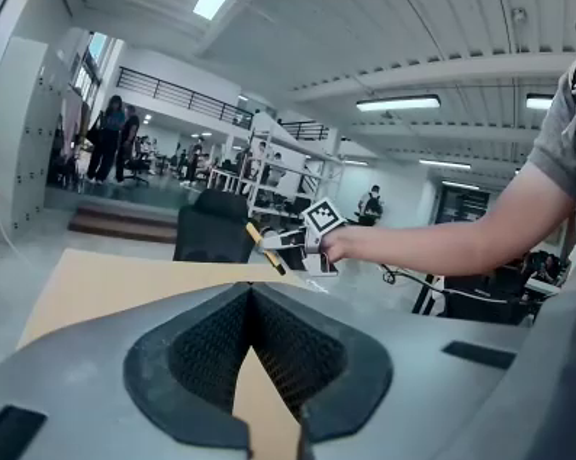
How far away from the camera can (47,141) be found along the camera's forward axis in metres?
1.201

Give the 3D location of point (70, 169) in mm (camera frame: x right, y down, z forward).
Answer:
(-2742, -661, 1914)

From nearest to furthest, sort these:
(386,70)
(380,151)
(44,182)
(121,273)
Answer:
(121,273)
(44,182)
(386,70)
(380,151)

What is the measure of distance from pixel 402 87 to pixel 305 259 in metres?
2.749

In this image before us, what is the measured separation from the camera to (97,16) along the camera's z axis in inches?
46.73

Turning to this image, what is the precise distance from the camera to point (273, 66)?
7.903ft

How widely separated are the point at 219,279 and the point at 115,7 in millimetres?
3002

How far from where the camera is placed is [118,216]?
6.850 ft

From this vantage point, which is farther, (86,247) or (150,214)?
(150,214)

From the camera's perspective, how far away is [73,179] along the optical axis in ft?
6.365

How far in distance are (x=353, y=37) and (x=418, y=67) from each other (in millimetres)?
753

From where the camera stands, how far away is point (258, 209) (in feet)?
10.077

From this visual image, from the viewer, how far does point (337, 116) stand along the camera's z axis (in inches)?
144.15

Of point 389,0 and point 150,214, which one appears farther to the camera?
point 150,214

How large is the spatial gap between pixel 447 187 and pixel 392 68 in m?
3.140

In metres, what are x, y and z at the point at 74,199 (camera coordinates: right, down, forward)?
(-2.423, -0.242, 1.821)

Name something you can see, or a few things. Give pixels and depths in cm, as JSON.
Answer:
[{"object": "table", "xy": [112, 290], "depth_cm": 49.6}]

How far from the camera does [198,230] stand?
46.11 inches
